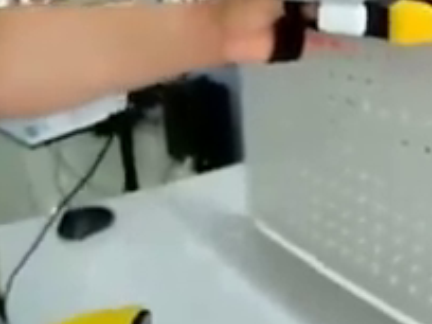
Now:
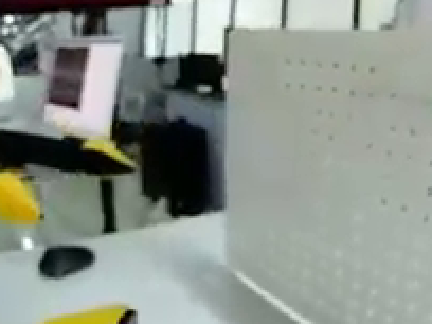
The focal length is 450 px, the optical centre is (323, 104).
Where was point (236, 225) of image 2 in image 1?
[257, 176]
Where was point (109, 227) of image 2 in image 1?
[130, 185]
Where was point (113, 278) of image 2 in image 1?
[133, 239]
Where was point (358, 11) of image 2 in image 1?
out of view
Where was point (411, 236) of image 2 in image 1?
out of view
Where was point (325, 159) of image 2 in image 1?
[343, 100]
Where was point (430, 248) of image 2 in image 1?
out of view
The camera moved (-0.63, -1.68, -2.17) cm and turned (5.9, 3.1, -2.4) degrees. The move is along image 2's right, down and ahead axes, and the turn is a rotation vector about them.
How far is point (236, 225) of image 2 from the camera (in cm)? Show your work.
In image 1: (257, 176)
Lens distortion: too large to triangulate
Estimated depth ~ 63.7 cm
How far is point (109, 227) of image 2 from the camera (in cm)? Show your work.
In image 1: (130, 185)
Lens distortion: too large to triangulate
Estimated depth ~ 98.1 cm
